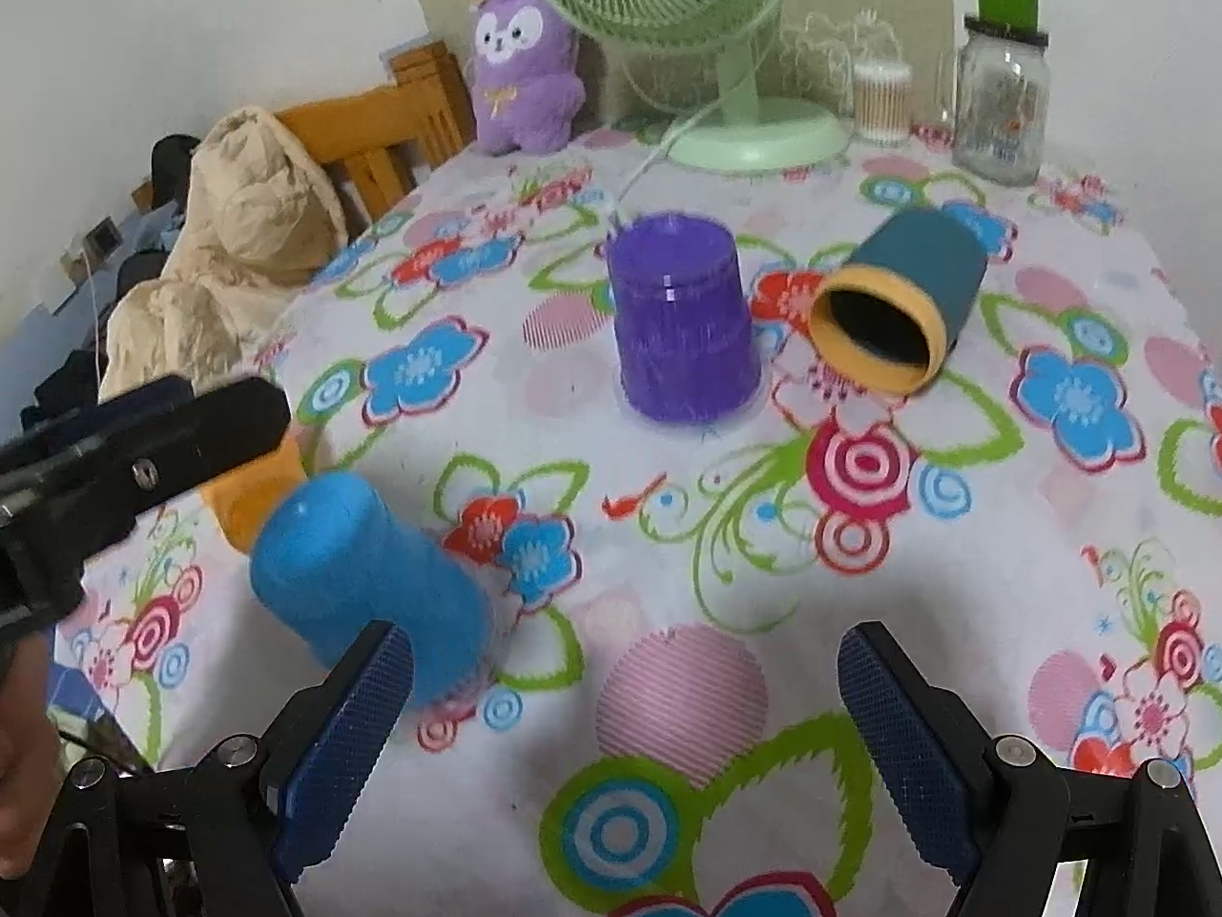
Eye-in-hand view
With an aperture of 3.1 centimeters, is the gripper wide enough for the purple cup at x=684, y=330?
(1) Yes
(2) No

(2) No

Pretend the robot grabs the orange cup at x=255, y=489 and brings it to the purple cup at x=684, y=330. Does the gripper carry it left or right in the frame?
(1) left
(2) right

(2) right

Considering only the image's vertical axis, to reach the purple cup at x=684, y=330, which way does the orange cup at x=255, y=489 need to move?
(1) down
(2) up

(2) up

